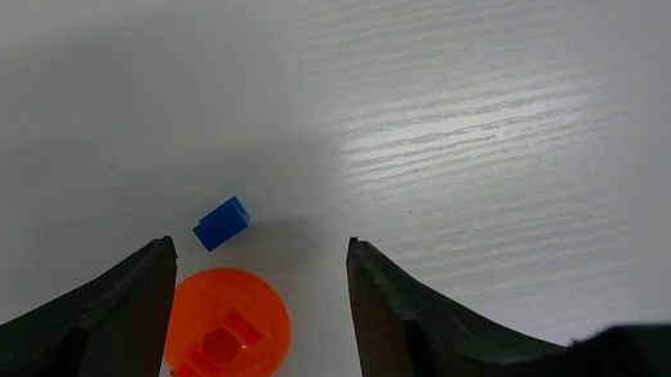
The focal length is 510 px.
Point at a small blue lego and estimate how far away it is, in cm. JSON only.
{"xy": [227, 218], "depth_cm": 16.4}
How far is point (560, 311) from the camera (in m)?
0.182
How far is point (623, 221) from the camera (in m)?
0.179
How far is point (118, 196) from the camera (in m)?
0.175
